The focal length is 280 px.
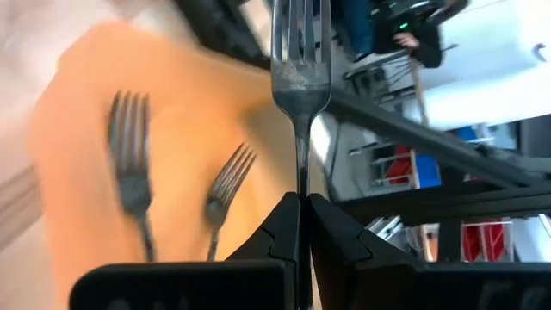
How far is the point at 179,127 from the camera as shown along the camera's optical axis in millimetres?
200

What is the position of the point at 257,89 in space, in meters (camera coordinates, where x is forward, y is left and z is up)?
(0.231, 0.017, 0.056)

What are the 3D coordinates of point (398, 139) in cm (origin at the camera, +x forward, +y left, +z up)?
(25.1, -10.8, 1.7)

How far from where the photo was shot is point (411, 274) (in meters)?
0.036

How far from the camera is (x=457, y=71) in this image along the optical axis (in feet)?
12.236

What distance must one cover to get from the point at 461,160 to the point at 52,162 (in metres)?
0.298

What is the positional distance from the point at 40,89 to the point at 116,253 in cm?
9.1

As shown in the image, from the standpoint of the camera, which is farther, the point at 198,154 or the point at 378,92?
the point at 378,92

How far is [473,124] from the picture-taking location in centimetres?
384.6

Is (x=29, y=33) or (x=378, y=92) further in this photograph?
(x=378, y=92)

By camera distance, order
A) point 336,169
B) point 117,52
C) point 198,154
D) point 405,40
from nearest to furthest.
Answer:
1. point 117,52
2. point 198,154
3. point 405,40
4. point 336,169

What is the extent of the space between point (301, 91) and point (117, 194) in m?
0.116

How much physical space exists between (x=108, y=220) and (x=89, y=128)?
0.051 m

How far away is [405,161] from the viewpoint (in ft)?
12.092

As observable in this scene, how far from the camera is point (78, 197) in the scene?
0.454ft

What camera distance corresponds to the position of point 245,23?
28.3 cm

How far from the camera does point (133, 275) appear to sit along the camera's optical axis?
0.115ft
